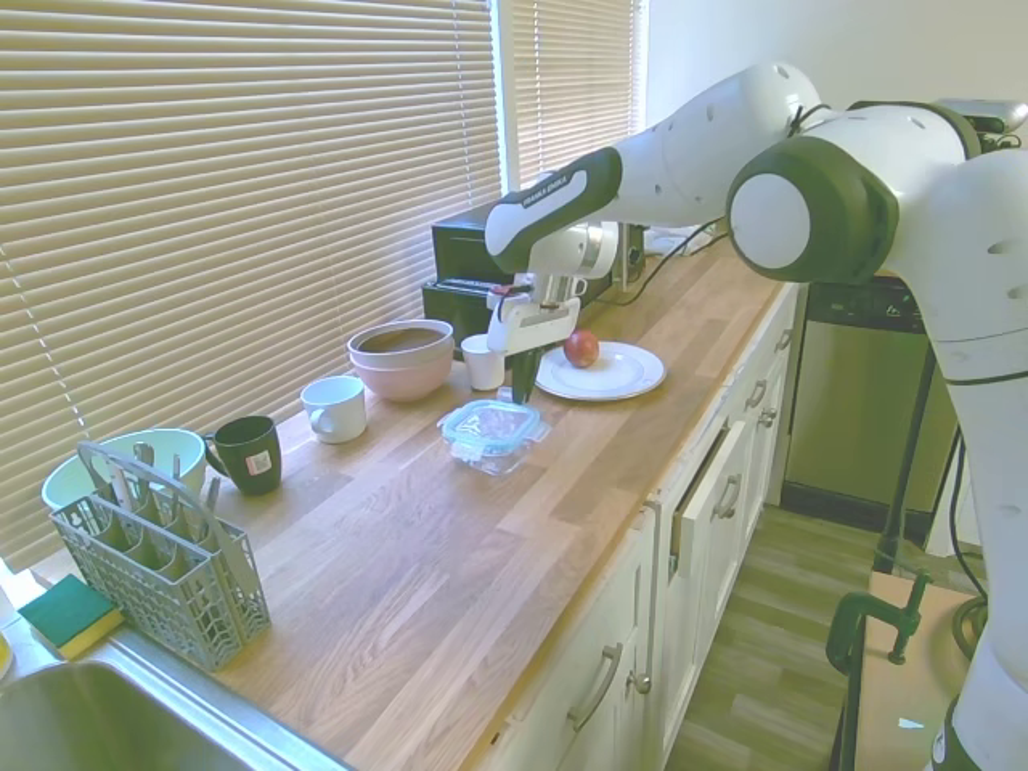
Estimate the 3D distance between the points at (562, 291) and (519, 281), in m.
0.064
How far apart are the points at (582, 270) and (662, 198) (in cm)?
21.6
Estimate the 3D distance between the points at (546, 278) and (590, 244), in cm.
11.7
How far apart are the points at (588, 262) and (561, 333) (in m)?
0.214
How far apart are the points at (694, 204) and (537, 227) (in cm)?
18.6
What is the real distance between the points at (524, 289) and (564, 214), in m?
0.233
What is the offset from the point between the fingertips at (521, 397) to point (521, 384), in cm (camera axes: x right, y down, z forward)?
0.0, -2.0, -2.1
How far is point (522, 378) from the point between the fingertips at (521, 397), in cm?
4.2
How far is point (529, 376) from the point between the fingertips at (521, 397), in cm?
4.3
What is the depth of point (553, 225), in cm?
69.5
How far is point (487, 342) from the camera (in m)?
0.898
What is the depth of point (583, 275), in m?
0.826
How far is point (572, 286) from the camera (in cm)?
93.4
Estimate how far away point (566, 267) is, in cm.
80.2
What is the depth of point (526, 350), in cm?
95.4
